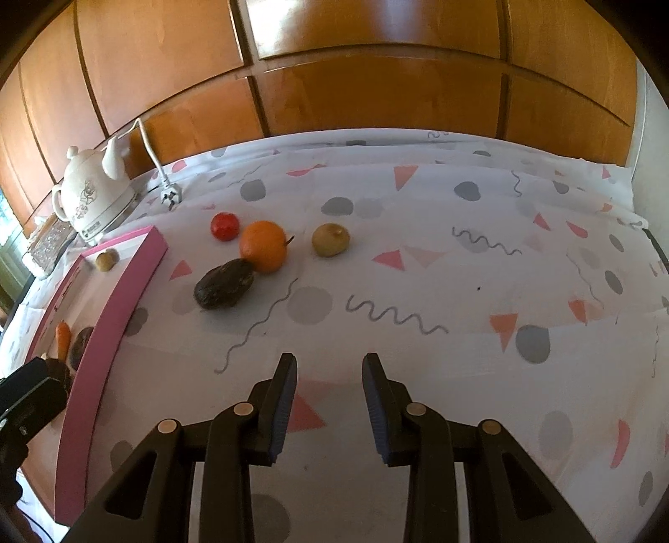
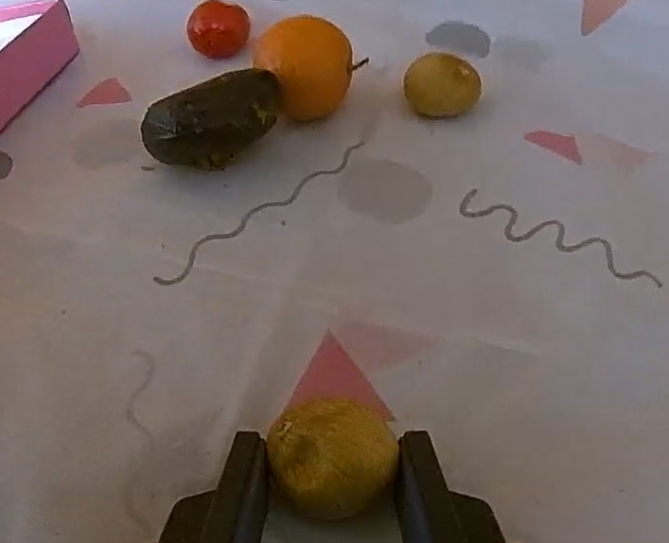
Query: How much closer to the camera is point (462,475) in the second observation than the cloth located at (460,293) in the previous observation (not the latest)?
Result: 0.041 m
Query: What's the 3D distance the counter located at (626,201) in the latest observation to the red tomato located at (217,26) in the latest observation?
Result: 0.180 m
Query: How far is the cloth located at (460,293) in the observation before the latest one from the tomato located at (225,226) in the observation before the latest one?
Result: 0.203 m
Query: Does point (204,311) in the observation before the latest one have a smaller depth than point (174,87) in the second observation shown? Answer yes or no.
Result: yes
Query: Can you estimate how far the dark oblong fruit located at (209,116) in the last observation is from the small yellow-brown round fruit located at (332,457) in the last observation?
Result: 0.107 m
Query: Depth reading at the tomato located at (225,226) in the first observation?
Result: 0.218 m
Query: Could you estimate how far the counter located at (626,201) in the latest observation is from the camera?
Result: 0.178 m
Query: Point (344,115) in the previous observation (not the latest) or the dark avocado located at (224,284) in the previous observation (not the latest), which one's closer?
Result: the dark avocado located at (224,284) in the previous observation (not the latest)
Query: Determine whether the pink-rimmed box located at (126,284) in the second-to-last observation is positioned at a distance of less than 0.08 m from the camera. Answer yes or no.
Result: no
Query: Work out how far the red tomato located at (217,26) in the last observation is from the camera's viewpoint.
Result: 0.235 m
